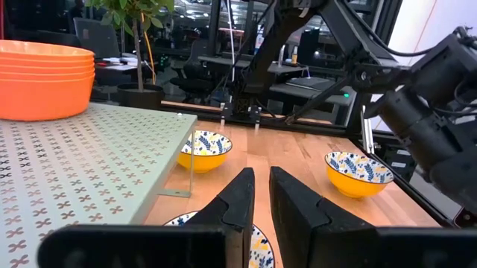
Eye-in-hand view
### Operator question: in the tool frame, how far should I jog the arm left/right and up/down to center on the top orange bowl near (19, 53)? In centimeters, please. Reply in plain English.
It's 22.7 cm left and 5.2 cm up.

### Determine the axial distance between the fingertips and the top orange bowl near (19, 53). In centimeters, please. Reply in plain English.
I'd say 15.0 cm.

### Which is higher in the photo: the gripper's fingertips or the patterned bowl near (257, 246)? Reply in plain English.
In the photo, the gripper's fingertips appear higher than the patterned bowl near (257, 246).

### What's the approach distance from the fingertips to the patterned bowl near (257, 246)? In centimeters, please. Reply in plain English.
Looks like 9.4 cm.

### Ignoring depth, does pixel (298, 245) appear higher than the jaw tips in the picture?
No.

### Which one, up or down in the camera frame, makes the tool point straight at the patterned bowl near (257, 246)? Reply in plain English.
The answer is down.

